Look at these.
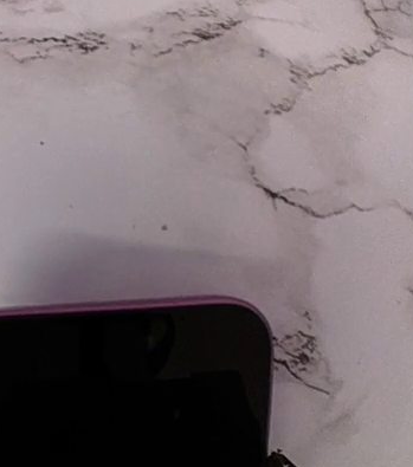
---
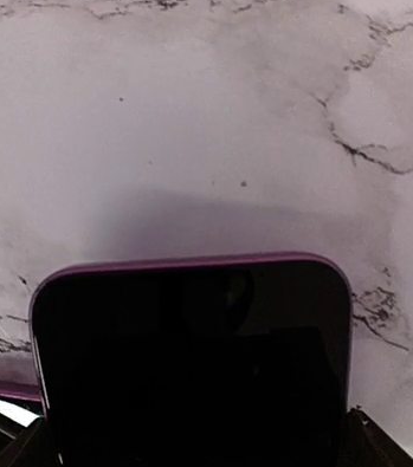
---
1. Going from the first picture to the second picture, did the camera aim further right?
No
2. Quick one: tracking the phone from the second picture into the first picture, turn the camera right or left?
Left
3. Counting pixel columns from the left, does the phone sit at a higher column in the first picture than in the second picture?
No
